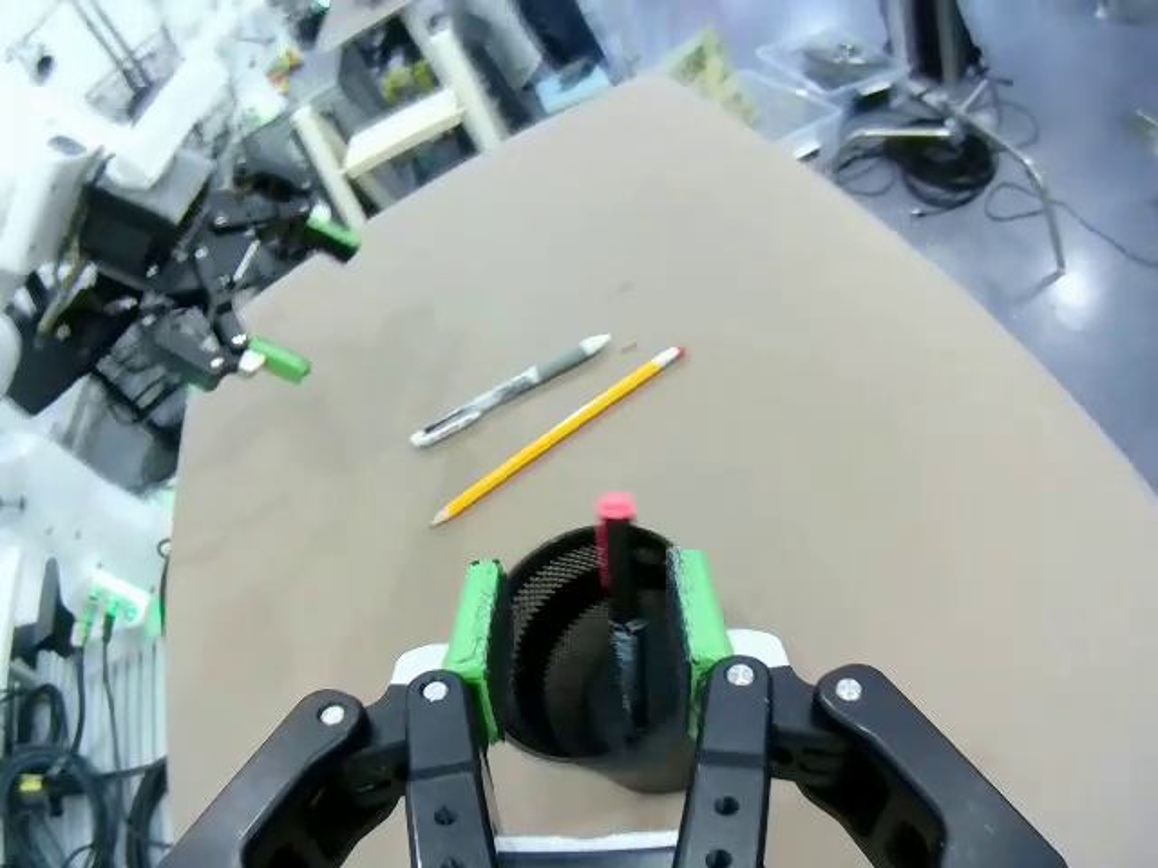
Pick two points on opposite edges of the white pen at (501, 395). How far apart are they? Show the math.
Real size ≈ 14.4 cm
Endpoints: (412, 444), (609, 336)
Apparent size = √((609 − 412)² + (444 − 336)²) = 225 px
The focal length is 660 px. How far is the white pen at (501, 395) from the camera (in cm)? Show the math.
Distance from the camera = focal length × real size / apparent size = 660 × 14.4 / 225 = 42.2 cm
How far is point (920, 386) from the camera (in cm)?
31.4
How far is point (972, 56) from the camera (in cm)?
155.0
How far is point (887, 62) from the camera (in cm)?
164.9
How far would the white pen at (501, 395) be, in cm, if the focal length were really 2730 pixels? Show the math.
Distance from the camera = focal length × real size / apparent size = 2730 × 14.4 / 225 = 174.7 cm
